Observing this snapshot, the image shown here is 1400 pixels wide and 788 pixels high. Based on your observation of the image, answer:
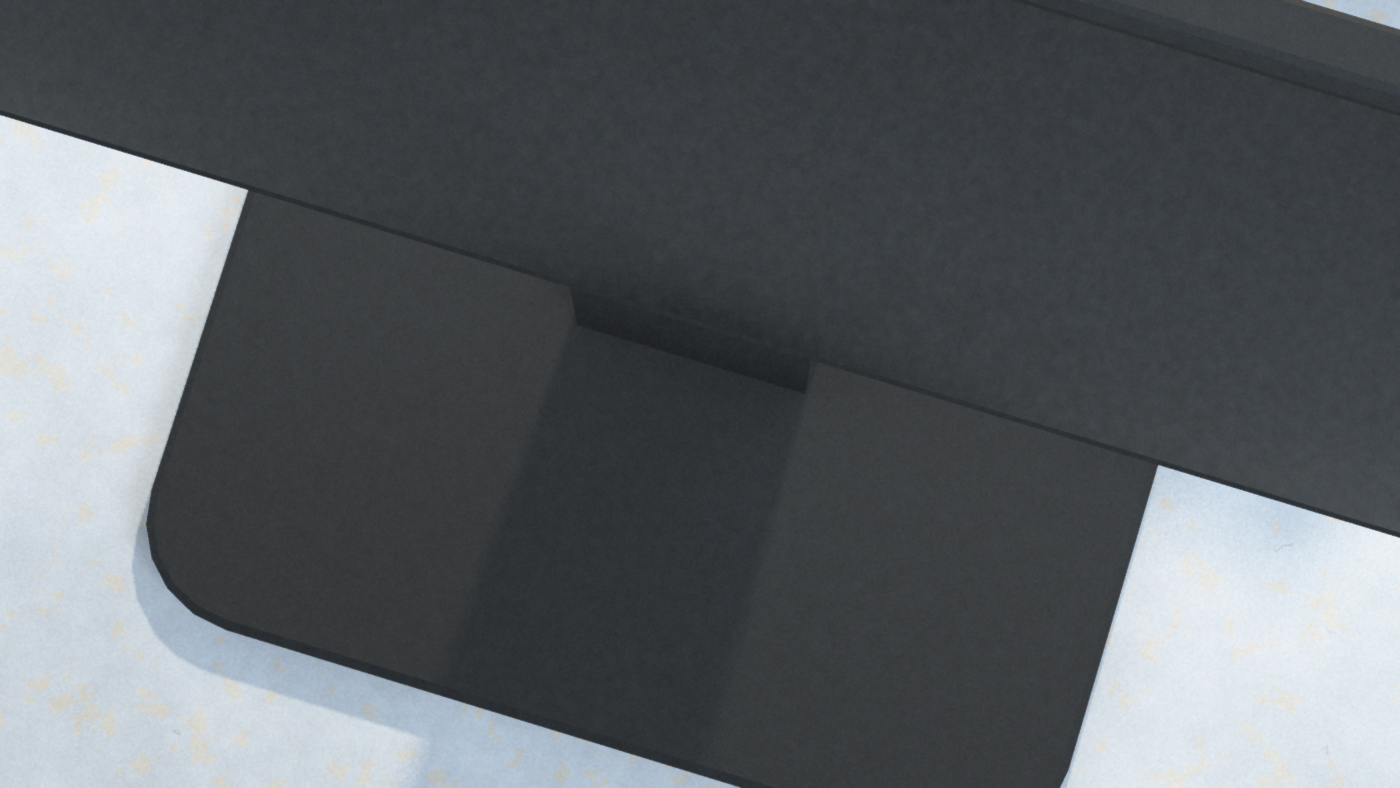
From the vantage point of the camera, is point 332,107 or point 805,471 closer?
point 332,107

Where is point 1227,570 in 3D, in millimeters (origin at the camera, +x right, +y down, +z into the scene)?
(122, 41, 1047)

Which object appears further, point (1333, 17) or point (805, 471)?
point (805, 471)

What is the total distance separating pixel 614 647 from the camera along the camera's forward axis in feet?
3.394

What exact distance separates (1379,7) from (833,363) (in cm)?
21.8

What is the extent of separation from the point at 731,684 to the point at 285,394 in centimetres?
12.2

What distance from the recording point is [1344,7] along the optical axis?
1064mm

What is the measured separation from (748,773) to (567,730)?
0.042 m

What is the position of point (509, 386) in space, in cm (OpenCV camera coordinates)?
(-4.4, -0.2, 104.2)

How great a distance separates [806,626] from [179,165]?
0.661 feet

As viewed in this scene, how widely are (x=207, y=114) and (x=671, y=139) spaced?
146mm

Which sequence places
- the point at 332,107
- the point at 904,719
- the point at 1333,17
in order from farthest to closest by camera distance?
the point at 904,719
the point at 332,107
the point at 1333,17

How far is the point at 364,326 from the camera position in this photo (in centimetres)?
104.4

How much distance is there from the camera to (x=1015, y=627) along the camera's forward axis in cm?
103.5

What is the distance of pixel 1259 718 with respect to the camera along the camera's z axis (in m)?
1.042

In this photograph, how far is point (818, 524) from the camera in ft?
3.406

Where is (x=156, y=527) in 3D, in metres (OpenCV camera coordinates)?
(-0.125, 0.031, 1.038)

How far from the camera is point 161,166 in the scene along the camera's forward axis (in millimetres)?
1059

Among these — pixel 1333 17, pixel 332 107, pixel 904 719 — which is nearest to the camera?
pixel 1333 17

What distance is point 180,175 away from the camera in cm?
105.9

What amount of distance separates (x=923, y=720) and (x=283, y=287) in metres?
0.178

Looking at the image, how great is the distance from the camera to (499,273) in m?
1.046
